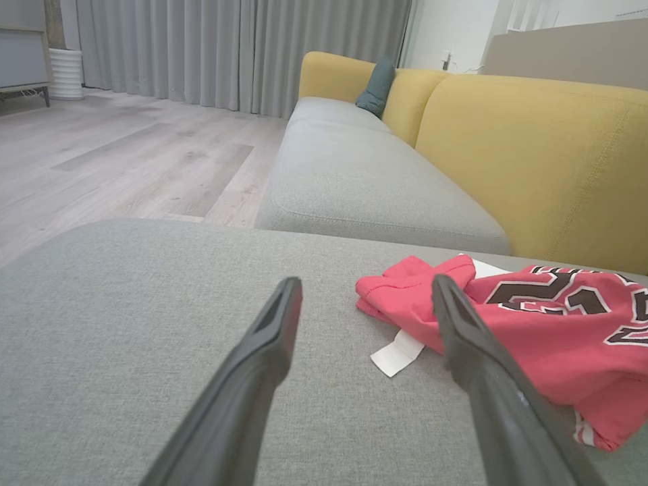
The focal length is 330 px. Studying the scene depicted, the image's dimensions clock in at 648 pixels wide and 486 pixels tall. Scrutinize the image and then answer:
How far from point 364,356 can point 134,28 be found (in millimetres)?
4042

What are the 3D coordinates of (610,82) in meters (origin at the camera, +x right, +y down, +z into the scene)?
(0.845, -0.481, 0.873)

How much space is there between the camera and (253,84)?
11.447 ft

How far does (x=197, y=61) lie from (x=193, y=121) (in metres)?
1.02

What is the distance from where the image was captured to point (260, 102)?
140.80 inches

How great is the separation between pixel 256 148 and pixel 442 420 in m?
2.32

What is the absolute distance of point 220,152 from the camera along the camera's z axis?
7.019 ft

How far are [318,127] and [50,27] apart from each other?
2699 millimetres

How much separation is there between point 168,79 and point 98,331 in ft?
12.60

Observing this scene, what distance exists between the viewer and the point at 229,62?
3.40m

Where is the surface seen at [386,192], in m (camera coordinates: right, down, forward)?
(0.141, -0.113, 0.736)

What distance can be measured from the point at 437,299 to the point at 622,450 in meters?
0.27

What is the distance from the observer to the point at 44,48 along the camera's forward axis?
2.39 metres

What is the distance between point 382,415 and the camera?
22.8 cm

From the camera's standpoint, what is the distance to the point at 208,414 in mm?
63

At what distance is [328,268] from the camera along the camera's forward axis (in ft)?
1.29

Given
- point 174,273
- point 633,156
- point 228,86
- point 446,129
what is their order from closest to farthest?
point 174,273 < point 633,156 < point 446,129 < point 228,86

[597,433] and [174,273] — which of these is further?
[174,273]

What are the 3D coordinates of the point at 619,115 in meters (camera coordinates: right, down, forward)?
(0.551, -0.243, 0.550)

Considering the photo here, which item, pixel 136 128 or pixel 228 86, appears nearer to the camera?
pixel 136 128

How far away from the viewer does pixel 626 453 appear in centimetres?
21.0

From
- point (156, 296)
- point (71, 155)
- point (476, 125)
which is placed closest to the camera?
point (156, 296)

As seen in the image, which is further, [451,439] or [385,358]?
[385,358]
